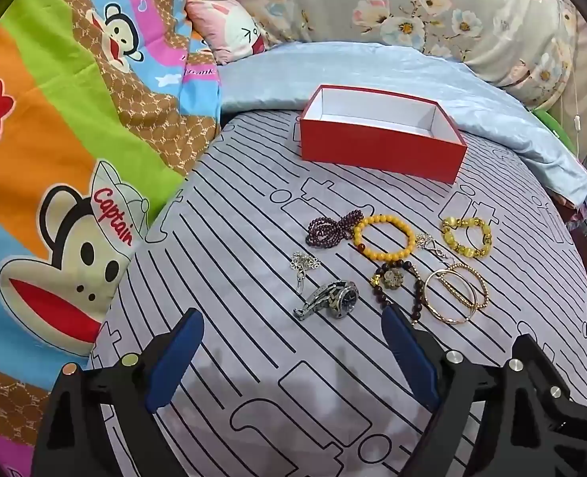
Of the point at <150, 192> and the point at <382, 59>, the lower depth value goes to the point at <150, 192>.
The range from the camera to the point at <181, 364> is 3.3 inches.
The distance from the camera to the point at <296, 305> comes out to 8.1 inches.
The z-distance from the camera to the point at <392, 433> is 5.0 inches.
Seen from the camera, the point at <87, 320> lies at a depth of 7.3 inches.
